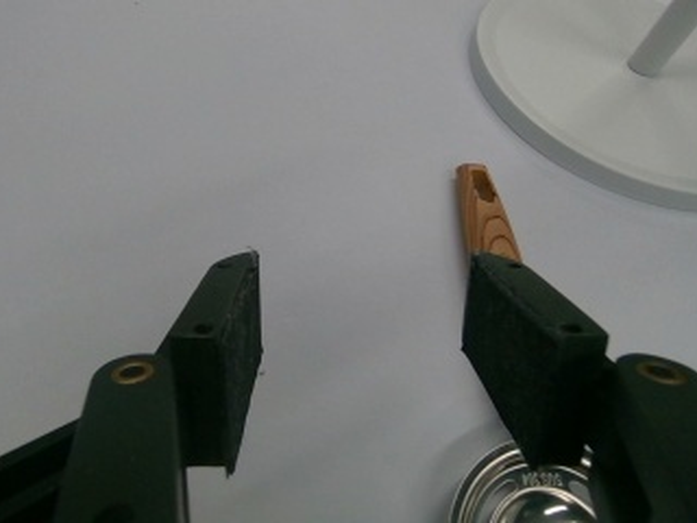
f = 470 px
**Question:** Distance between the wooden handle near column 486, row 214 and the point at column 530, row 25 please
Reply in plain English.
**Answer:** From the wooden handle near column 486, row 214 to the point at column 530, row 25 it is 17.6 cm.

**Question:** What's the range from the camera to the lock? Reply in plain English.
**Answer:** I can't tell, because I don't see any lock.

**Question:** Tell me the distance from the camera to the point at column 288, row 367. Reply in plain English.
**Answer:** The camera sees the point at column 288, row 367 at a depth of 18.0 cm.

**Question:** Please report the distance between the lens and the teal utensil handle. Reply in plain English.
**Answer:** I don't see a teal utensil handle.

